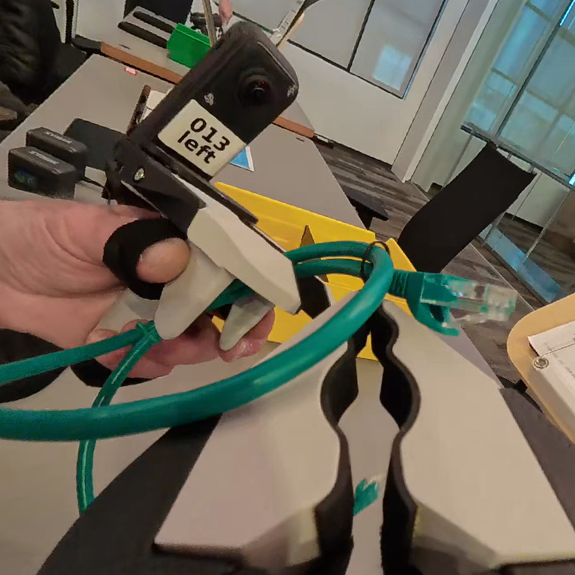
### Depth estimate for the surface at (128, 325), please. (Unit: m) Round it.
The surface at (128, 325) sits about 0.24m away.

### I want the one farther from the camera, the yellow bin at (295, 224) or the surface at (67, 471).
The yellow bin at (295, 224) is deeper.

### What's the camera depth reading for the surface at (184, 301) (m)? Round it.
About 0.20m from the camera.

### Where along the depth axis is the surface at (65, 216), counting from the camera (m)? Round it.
About 0.23m from the camera.

